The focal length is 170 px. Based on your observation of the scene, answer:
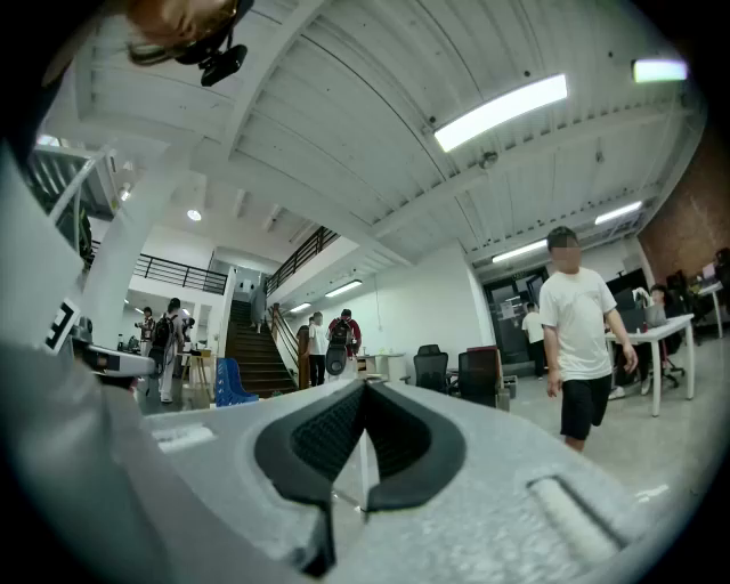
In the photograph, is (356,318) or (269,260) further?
(269,260)

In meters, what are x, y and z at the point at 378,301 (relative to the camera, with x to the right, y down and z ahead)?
(0.252, 0.199, 3.920)

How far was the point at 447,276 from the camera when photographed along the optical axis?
9.594 feet

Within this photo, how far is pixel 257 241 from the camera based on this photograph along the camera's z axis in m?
7.04

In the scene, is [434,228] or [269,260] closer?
[434,228]

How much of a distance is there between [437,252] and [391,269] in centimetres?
108.7

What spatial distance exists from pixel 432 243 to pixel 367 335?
8.042 ft

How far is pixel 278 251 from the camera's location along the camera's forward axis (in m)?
7.76

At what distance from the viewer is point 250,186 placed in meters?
1.40

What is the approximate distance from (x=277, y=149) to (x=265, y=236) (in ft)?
24.07

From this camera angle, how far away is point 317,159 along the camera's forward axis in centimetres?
147.9

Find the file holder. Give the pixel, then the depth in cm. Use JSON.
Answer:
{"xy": [230, 384], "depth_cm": 74.1}

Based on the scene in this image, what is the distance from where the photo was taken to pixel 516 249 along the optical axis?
2.47 metres

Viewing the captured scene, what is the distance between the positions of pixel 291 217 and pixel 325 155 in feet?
20.94

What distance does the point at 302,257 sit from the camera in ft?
14.79

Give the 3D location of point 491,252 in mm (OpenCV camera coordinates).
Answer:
(2562, -837, 3062)

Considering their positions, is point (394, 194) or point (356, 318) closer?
point (394, 194)

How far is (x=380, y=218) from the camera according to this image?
7.901 ft
